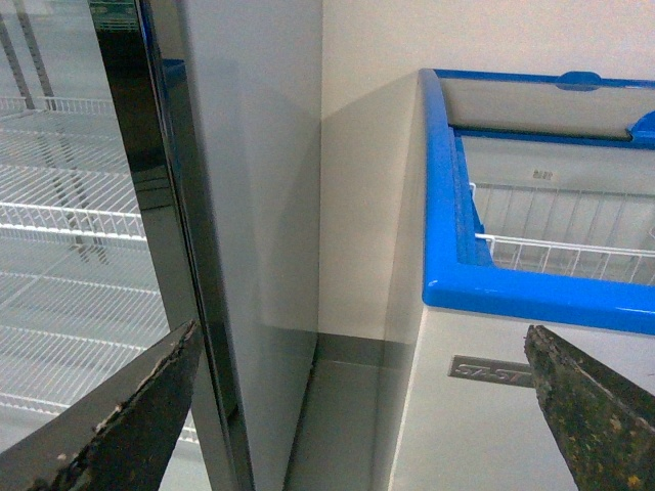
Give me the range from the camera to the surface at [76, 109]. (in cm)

74.6 centimetres

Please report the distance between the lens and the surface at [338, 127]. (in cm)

79.5 centimetres

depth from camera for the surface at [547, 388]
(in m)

0.092 metres

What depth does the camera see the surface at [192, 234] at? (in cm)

31.0 centimetres

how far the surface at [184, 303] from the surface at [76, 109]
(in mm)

614 millimetres

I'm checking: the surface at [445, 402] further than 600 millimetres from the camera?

no

